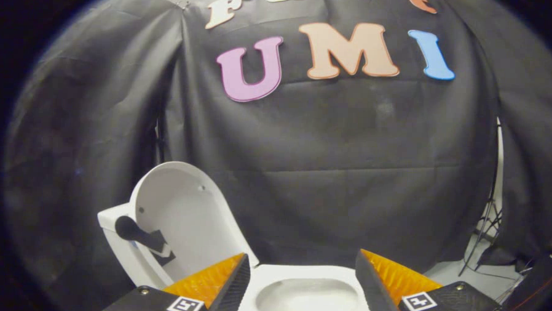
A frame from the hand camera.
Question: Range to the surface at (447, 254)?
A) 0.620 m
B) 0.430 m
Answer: A) 0.620 m

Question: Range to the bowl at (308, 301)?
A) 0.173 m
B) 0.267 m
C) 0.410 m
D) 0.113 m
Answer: C) 0.410 m

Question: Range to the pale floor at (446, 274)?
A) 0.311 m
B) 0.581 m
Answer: B) 0.581 m

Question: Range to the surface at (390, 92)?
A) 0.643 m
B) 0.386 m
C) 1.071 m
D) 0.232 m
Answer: A) 0.643 m

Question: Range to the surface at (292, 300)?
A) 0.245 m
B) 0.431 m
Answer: B) 0.431 m

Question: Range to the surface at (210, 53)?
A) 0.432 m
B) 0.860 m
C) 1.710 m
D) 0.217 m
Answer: B) 0.860 m

